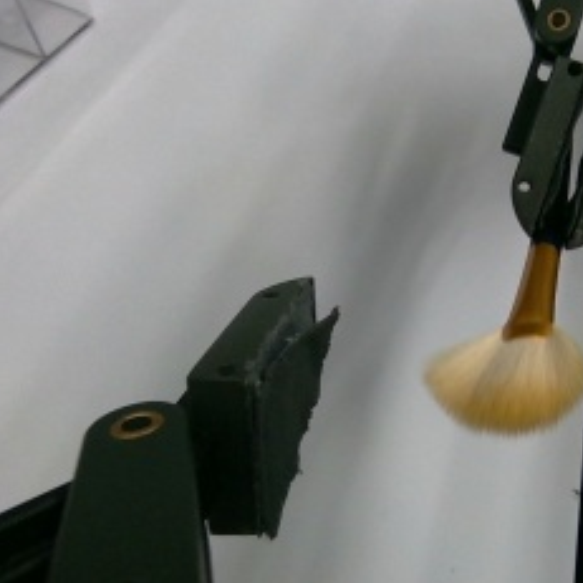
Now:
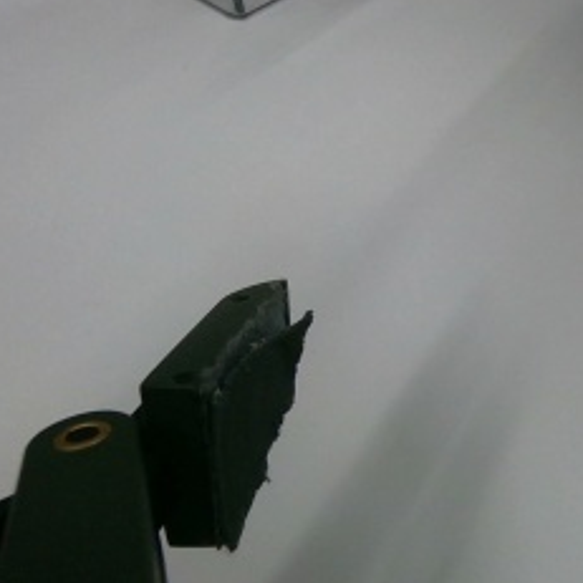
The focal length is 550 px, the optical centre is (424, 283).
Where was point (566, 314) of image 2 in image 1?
[380, 485]
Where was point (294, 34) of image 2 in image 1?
[1, 173]
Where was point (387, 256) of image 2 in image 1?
hidden
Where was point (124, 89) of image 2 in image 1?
out of view
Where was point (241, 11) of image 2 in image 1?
out of view
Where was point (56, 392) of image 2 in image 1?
out of view
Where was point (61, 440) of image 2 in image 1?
on the gripper
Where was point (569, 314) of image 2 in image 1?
[383, 484]
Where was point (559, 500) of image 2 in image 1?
out of view
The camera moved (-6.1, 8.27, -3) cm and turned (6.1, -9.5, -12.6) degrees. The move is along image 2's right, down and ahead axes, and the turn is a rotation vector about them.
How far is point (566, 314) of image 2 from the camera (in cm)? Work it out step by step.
In image 1: (380, 485)
Lens distortion: small
With the camera's turn undone = (380, 485) rotated by (-6.1, 9.5, 12.6) degrees = (419, 547)
Shift in y = 547 - 314 = 233 px
Pixels from centre = 547 - 283 = 264 px
Depth = (focal length × move down - pixels from centre × move ahead) / shift = (550 × 8.27 - 264 × (-3)) / 233 = (4548.5 - (-792)) / 233 = 5340.5 / 233 = 22.9 cm
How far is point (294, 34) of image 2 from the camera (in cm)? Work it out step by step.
In image 1: (1, 173)
Lens distortion: small
With the camera's turn undone = (1, 173) rotated by (-6.1, 9.5, 12.6) degrees = (160, 171)
Shift in y = 171 - 34 = 137 px
Pixels from centre = 171 - 283 = -112 px
Depth = (focal length × move down - pixels from centre × move ahead) / shift = (550 × 8.27 - (-112) × (-3)) / 137 = (4548.5 - 336) / 137 = 4212.5 / 137 = 30.7 cm
